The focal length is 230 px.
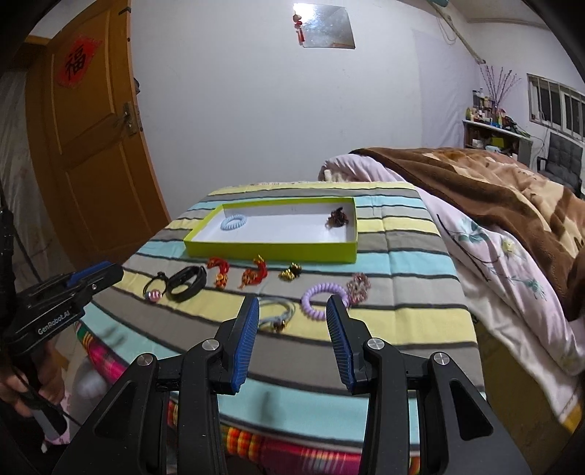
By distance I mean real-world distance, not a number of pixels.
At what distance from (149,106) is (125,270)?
1.312 m

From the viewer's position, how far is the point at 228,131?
1261 millimetres

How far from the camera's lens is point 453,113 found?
1.439 m

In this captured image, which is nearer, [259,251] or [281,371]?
[281,371]

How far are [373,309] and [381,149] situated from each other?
2.415 feet

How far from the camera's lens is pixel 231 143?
130.6 cm

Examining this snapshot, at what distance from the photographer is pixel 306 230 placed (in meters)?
0.383

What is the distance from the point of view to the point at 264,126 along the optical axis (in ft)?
4.241

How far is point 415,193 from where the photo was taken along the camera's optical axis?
45.5cm

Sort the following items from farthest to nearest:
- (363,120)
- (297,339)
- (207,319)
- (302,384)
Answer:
(363,120) → (207,319) → (297,339) → (302,384)

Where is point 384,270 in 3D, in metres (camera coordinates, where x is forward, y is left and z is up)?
(0.275, -0.123, -0.032)

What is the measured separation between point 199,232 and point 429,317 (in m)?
0.387

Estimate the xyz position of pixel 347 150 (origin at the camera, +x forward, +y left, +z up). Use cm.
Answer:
(148.0, -41.0, 68.7)

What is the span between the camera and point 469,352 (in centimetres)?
14.9

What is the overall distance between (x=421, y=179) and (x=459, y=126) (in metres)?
1.825

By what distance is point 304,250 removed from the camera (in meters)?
0.301

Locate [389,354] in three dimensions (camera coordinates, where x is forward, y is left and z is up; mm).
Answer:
(69, -36, -39)

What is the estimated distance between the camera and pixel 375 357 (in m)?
0.069

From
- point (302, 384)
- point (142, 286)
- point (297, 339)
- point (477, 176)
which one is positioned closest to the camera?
point (302, 384)

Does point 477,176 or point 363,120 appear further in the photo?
point 363,120

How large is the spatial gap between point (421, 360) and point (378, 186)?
0.501m

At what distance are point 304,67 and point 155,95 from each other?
3.206 ft

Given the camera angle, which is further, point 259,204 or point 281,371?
point 259,204
